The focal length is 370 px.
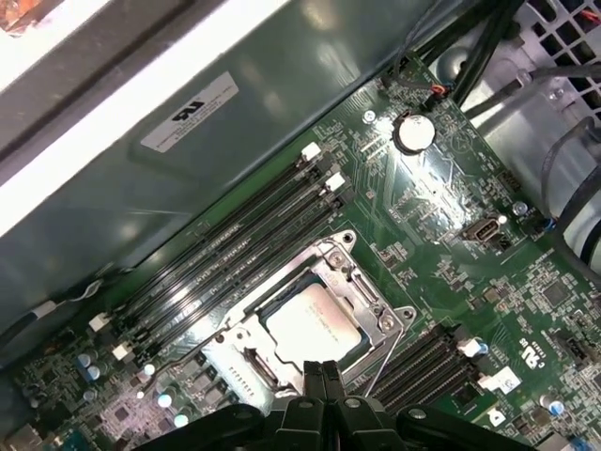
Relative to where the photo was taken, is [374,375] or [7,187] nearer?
[7,187]

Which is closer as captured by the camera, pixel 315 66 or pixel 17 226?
pixel 17 226

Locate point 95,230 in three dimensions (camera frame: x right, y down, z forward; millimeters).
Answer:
(-74, 0, 133)

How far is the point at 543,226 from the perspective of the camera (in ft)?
0.642

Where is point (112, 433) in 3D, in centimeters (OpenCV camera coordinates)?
(-11.2, 12.1, 21.7)

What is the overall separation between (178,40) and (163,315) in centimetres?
18.1

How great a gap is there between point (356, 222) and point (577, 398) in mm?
165

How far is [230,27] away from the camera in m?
0.064

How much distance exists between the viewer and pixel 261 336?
20.8 centimetres

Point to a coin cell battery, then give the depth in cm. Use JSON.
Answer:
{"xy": [412, 132], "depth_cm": 20.5}

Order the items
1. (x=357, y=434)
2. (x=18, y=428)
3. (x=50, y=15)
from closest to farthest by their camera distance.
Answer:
1. (x=357, y=434)
2. (x=18, y=428)
3. (x=50, y=15)

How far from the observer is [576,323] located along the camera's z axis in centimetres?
21.2

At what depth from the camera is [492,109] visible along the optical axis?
0.226 m

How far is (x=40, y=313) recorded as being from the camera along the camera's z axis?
0.171 m

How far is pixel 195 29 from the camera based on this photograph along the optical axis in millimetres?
63

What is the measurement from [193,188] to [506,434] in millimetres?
224

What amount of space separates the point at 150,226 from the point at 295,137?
0.092m

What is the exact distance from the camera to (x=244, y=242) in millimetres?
213
